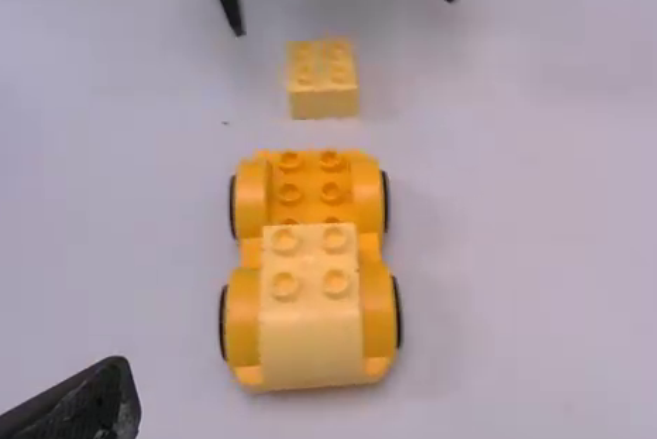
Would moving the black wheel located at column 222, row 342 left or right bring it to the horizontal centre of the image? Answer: right
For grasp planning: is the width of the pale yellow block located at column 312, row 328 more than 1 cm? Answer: yes
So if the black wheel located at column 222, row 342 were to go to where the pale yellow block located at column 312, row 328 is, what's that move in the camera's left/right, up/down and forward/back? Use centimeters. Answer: 3.2 cm to the right, then 0.8 cm up, then 1.3 cm back
